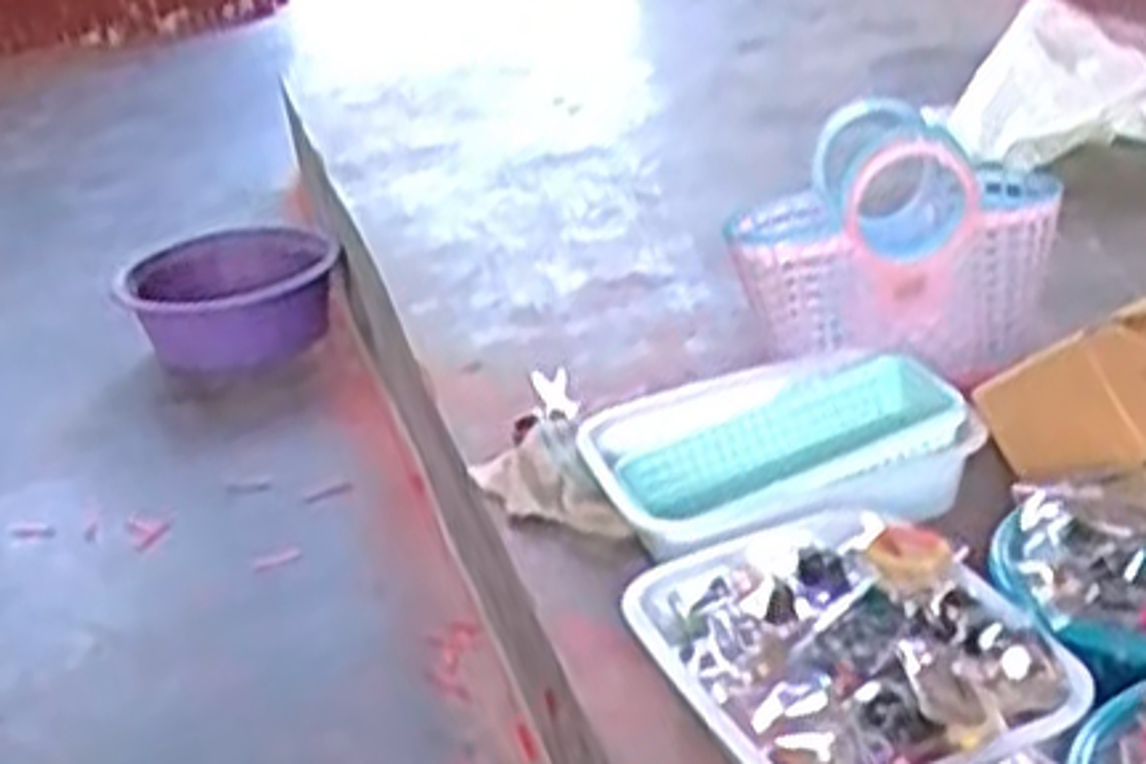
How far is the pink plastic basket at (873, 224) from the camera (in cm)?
137.0
